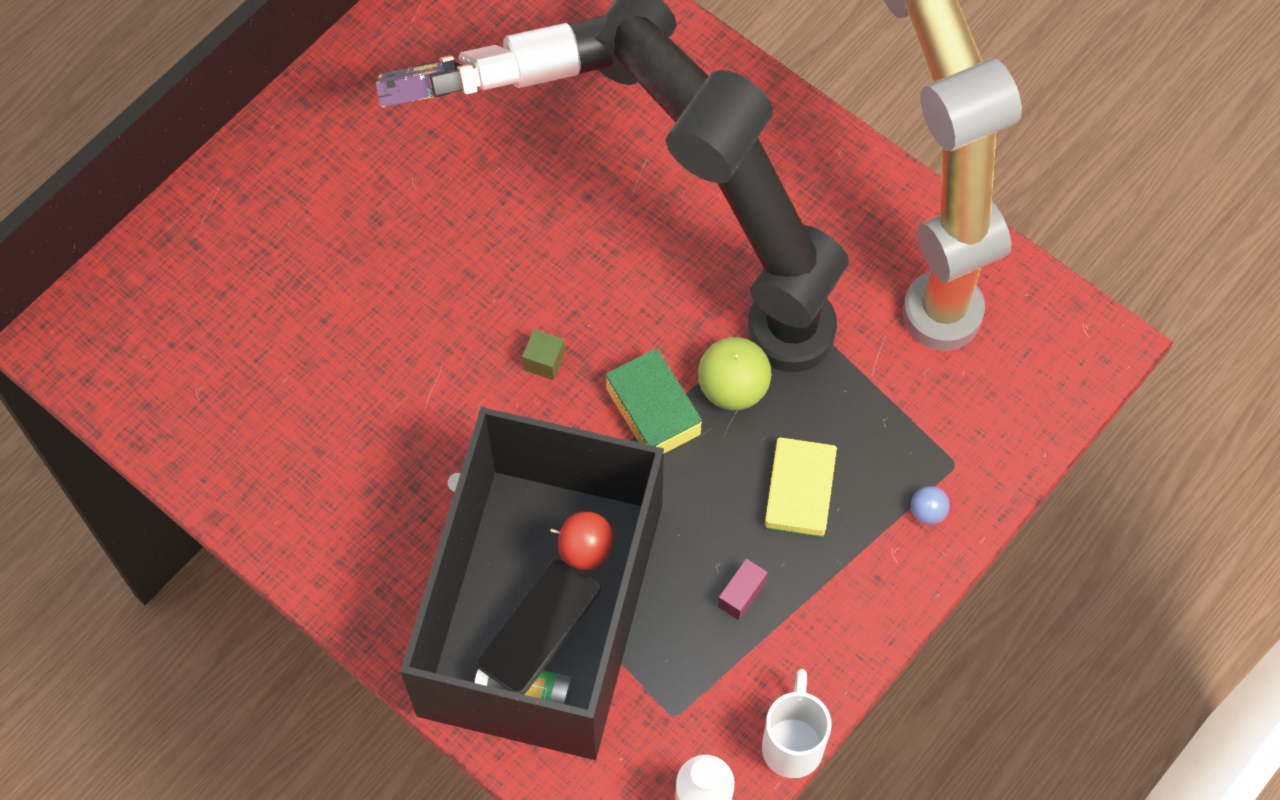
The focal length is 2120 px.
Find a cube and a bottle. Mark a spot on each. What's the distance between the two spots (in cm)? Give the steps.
Cube: pixel (543, 354), depth: about 241.6 cm
Bottle: pixel (704, 780), depth: about 211.6 cm
Gap in the image plane: about 46.6 cm
Depth gap = 241.6 - 211.6 = 30.0 cm
Total distance = sqrt(gap in the image plane^2 + depth gap^2) = sqrt(46.6^2 + 30.0^2) = 55.4 cm
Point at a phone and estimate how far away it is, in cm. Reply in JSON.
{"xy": [539, 626], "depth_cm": 225.4}
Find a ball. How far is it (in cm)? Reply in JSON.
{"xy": [930, 505], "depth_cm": 233.7}
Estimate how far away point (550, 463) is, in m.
2.326
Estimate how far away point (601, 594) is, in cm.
233.6
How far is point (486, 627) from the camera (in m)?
2.321
